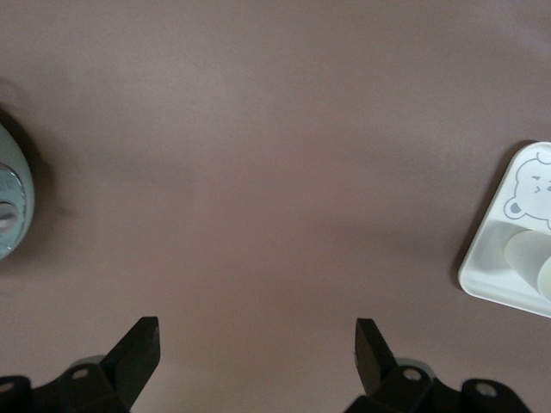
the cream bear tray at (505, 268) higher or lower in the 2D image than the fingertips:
Higher
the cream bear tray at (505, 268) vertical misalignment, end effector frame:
Down 1.8 in
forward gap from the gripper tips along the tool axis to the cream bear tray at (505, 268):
11.6 in
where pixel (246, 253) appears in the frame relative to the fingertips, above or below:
Above
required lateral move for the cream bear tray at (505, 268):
Right
